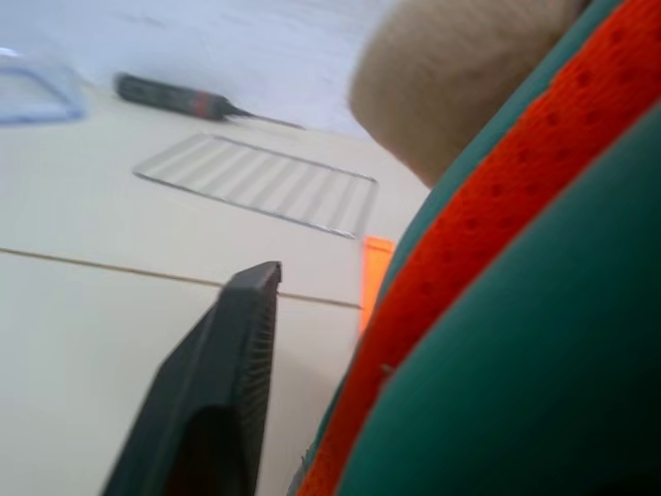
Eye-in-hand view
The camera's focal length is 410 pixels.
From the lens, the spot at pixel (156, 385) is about 6.6 centimeters away.
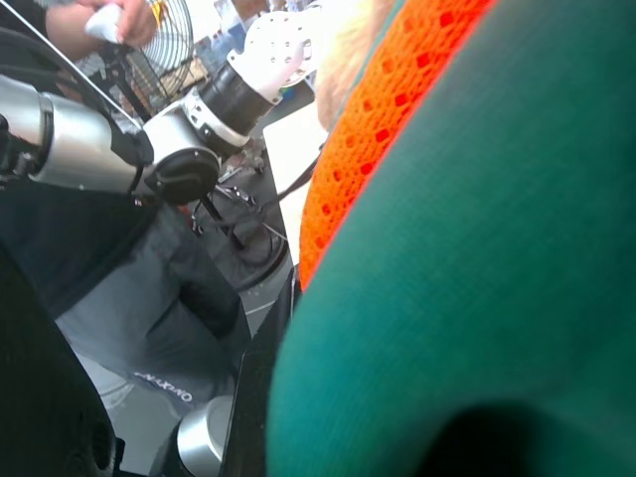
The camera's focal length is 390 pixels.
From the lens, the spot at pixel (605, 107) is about 4.6 centimeters away.
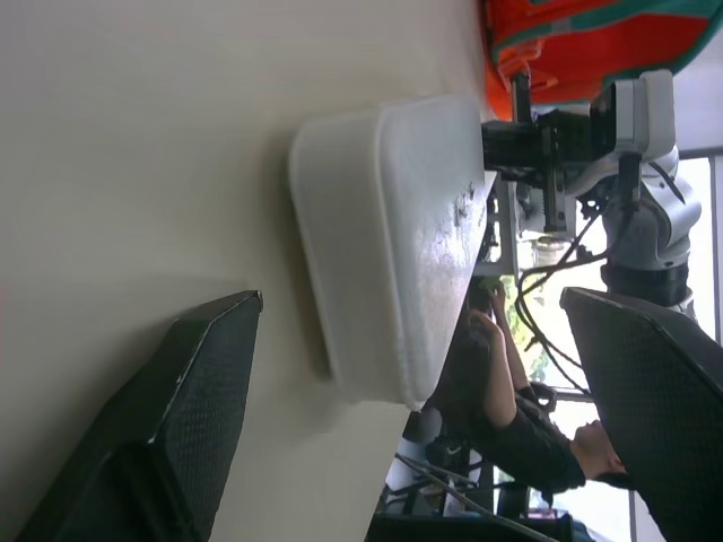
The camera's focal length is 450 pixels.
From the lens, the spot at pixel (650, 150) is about 26.9 centimeters away.
